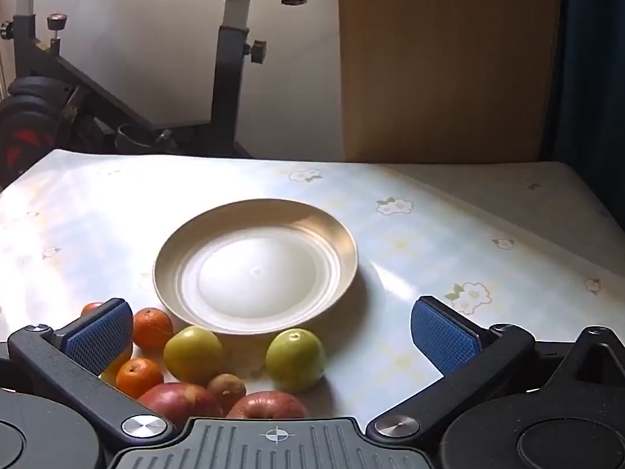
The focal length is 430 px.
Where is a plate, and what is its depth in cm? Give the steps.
Pixel: (261, 266)
Edges: (153, 282), (356, 251)
Apparent size = sqrt((356 - 153)^2 + (282 - 251)^2) = 205 px
Real size ≈ 19.0 cm
Depth = focal length * real size / apparent size = 430 * 19.0 / 205 = 39.9 cm
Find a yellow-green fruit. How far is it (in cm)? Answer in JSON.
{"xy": [296, 359], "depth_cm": 28.1}
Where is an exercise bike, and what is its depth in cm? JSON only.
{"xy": [53, 105], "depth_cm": 101.1}
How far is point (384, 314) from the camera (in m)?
0.343
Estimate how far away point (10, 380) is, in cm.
7.2
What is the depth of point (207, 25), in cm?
115.9
